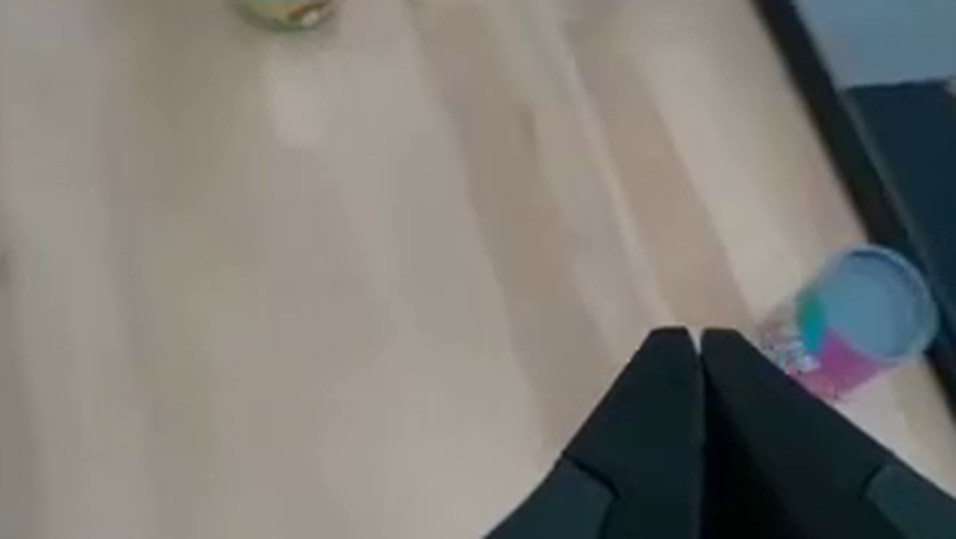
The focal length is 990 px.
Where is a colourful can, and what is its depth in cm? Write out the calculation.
Pixel: (850, 327)
Endpoints: (814, 282), (891, 368)
Apparent size = √((891 − 814)² + (368 − 282)²) = 115 px
Actual size ≈ 5.8 cm
Depth = focal length × actual size / apparent size = 990 × 5.8 / 115 = 49.9 cm
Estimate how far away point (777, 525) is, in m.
0.07
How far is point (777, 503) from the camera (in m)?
0.07
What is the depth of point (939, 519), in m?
0.06
